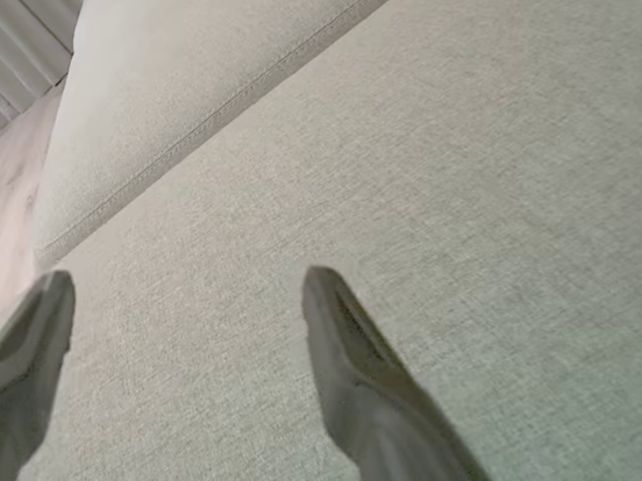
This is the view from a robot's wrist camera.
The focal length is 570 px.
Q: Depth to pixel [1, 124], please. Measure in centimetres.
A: 347.5 cm
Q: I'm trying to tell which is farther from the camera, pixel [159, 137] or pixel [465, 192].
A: pixel [159, 137]
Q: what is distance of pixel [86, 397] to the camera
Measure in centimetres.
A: 26.4 cm
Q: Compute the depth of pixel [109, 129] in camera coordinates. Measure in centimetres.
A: 65.1 cm
